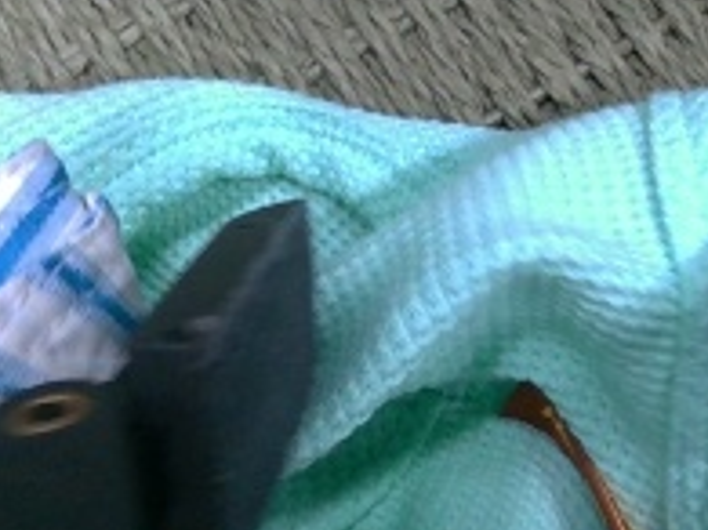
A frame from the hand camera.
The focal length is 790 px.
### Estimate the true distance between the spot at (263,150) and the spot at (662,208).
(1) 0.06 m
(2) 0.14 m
(1) 0.06 m

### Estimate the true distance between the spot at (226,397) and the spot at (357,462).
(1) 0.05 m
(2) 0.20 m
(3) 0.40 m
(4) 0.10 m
(1) 0.05 m

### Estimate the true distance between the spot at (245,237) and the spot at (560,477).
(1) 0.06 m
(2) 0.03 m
(1) 0.06 m

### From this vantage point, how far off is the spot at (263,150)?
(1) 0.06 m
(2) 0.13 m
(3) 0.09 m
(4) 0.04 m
(2) 0.13 m

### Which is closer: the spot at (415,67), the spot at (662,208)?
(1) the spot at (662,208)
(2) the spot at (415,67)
(1) the spot at (662,208)

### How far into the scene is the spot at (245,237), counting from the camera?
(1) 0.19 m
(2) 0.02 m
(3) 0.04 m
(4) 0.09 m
(4) 0.09 m

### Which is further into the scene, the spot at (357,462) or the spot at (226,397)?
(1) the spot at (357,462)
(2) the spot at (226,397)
(1) the spot at (357,462)

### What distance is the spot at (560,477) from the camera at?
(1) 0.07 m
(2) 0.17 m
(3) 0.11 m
(3) 0.11 m

